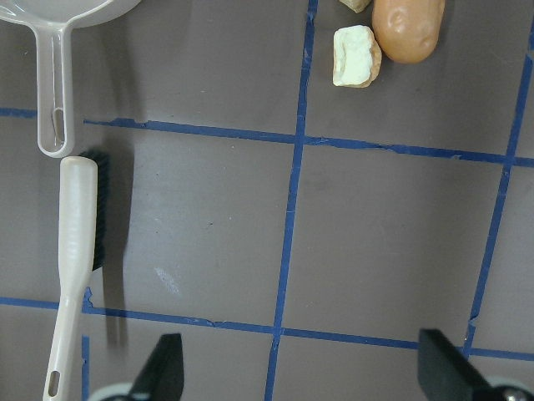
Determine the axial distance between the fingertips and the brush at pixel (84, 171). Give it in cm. 24.9 cm
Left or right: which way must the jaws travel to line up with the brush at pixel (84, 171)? left
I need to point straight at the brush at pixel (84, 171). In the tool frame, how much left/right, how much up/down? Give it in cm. 20.3 cm left, then 6.0 cm up
